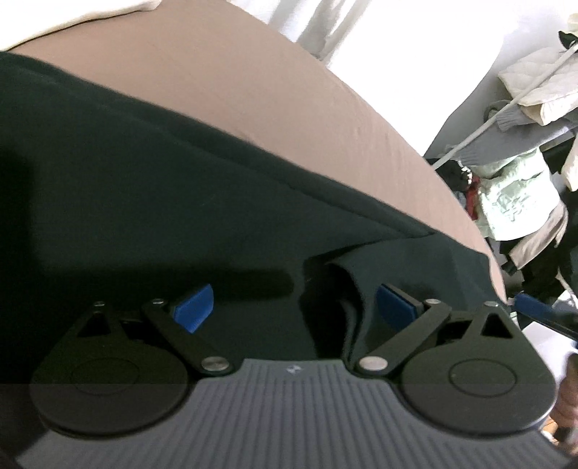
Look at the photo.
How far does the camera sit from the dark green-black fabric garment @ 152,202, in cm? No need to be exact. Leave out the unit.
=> 15
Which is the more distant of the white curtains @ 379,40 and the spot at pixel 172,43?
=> white curtains @ 379,40
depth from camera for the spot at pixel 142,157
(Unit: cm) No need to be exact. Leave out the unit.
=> 16
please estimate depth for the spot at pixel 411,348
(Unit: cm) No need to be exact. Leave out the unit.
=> 7
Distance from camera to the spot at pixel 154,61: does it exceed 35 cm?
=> no
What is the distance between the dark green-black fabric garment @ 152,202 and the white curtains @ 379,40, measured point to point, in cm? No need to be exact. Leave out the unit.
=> 80
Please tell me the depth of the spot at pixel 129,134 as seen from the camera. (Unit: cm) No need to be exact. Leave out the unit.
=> 16
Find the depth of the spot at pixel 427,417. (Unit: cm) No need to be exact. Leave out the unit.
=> 4
